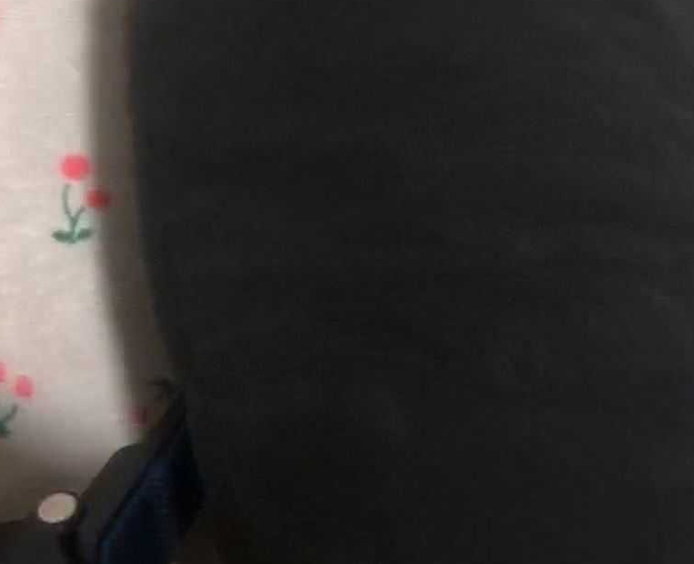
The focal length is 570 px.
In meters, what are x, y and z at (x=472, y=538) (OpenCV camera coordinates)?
(0.015, 0.033, 0.067)

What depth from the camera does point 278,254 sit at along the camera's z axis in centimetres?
7.8

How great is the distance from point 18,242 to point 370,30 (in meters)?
0.081

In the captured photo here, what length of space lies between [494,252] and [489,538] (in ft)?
0.123

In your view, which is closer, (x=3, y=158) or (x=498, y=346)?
(x=498, y=346)

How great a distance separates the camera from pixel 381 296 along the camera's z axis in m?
0.073

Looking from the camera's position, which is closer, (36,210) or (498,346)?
(498,346)

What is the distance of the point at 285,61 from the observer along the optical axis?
0.075m

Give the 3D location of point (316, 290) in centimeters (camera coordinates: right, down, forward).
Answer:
(-0.4, 0.1, 7.6)

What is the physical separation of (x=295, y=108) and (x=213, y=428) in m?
0.049

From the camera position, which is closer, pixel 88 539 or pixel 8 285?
pixel 88 539

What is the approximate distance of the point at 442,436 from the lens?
70mm

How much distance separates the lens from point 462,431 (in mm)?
69

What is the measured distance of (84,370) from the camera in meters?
0.108

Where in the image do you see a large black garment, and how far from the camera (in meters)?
[438,127], 0.071 meters

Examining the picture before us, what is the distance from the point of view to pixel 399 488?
0.230ft

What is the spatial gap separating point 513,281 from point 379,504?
1.35 inches

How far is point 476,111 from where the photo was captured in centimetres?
7.1
